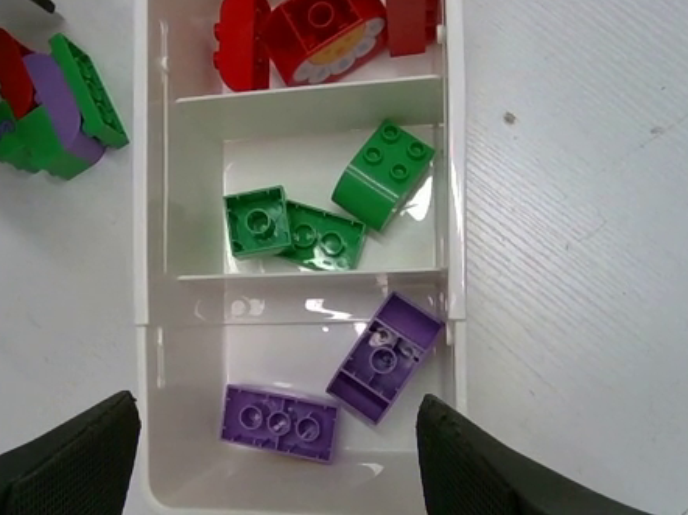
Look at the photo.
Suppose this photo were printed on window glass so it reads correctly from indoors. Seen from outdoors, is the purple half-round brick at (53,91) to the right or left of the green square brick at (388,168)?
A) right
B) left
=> A) right
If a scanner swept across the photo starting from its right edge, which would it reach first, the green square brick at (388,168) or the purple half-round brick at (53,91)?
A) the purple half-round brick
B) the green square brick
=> B) the green square brick
